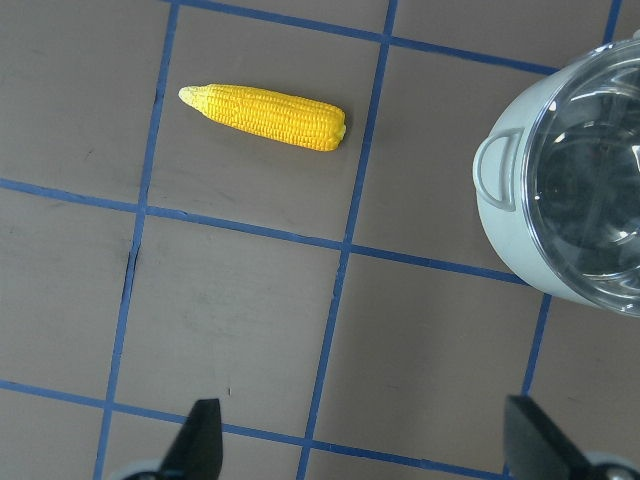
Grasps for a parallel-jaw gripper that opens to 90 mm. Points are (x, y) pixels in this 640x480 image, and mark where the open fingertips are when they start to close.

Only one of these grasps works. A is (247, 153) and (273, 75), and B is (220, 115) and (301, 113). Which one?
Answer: A

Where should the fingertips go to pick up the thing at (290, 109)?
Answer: [[255, 146], [269, 84]]

